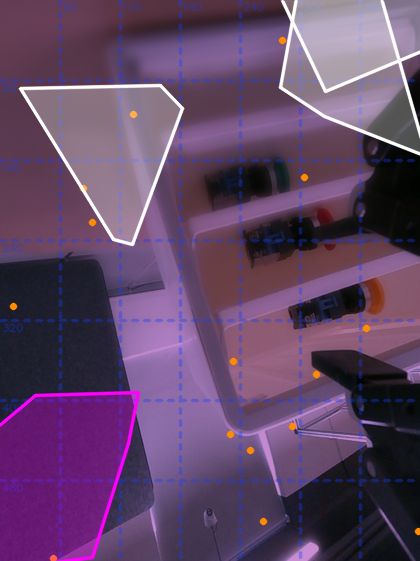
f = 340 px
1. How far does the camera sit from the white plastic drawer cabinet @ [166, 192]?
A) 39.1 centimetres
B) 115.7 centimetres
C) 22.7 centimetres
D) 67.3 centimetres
C)
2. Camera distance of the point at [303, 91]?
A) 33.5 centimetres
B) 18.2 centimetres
A)
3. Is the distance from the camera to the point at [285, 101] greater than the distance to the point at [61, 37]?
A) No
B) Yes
B)
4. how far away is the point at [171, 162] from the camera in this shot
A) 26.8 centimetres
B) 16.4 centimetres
A)
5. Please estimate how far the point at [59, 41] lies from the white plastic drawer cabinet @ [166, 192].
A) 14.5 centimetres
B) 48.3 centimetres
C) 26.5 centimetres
A)
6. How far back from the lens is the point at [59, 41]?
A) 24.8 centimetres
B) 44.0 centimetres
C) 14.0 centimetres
A)
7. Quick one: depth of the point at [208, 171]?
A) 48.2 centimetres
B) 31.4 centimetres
B)
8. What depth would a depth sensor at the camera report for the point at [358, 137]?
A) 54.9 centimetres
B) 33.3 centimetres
B)
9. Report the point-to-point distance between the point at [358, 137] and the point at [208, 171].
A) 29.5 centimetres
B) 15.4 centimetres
B)
